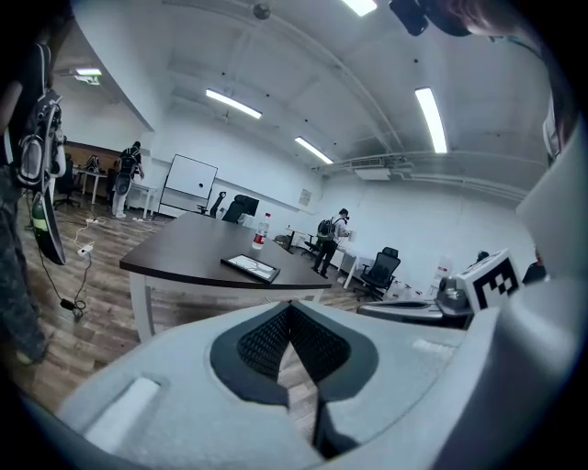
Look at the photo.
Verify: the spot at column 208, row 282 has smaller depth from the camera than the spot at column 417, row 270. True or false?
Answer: True.
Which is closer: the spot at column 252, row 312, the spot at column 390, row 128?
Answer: The spot at column 252, row 312.
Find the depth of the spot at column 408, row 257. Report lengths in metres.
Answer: 2.58 metres.
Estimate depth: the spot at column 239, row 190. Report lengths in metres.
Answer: 3.81 metres.
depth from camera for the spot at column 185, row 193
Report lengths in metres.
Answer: 3.00 metres.
